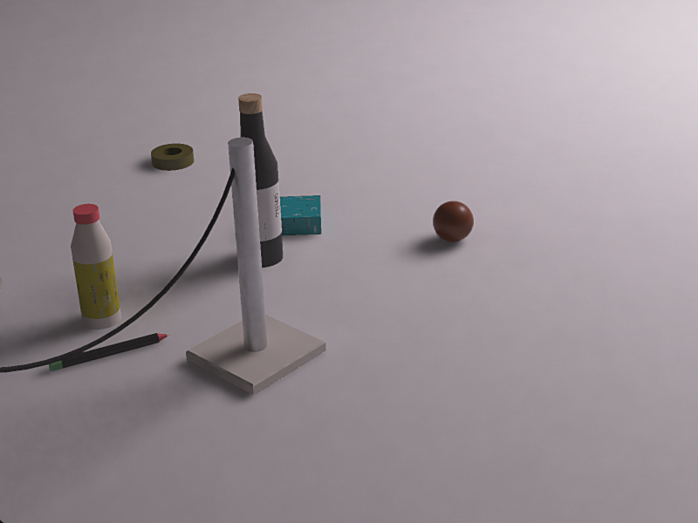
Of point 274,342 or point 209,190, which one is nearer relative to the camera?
point 274,342

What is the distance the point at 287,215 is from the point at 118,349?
0.362 metres

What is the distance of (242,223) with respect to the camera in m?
1.253

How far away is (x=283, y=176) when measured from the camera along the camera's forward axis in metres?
1.807

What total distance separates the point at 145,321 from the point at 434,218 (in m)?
0.422

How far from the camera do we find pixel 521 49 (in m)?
2.337

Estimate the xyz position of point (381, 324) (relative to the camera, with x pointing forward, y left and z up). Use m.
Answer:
(1.406, -0.040, -0.077)

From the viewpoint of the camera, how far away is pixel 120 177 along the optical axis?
182.0 centimetres

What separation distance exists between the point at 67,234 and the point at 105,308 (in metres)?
0.281

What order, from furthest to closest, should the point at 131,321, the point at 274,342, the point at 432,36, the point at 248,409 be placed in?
the point at 432,36, the point at 274,342, the point at 248,409, the point at 131,321

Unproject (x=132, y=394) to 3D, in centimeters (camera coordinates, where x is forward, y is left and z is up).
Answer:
(128.8, 24.3, -14.9)

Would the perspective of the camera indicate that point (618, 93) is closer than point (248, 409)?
No

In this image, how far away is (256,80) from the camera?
2.210 m

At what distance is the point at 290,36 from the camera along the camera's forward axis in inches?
96.70

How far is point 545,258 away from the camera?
5.070 ft

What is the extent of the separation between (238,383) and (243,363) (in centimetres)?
3.1

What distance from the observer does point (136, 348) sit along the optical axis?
53.85 inches
